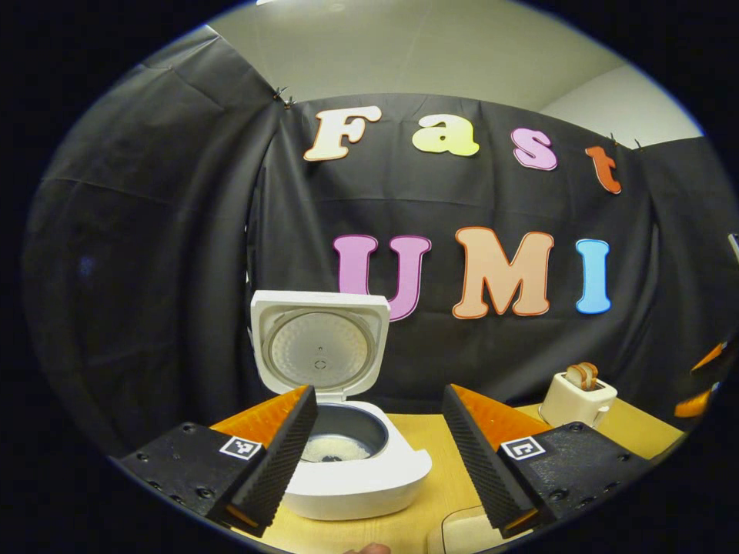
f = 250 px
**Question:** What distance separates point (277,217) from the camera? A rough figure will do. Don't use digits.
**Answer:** thirty inches

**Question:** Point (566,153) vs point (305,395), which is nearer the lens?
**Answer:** point (305,395)

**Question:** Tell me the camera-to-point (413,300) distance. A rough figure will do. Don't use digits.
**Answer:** twenty-nine inches

